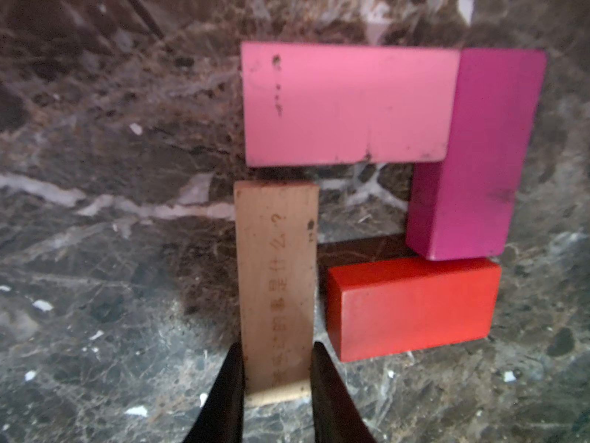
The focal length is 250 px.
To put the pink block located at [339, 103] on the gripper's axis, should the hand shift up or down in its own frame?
You'd move up.
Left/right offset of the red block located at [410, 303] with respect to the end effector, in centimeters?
Roughly 4.7 centimeters to the right.
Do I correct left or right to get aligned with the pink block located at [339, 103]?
The pink block located at [339, 103]? right.
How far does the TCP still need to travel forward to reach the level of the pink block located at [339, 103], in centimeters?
Still 1.1 centimeters.
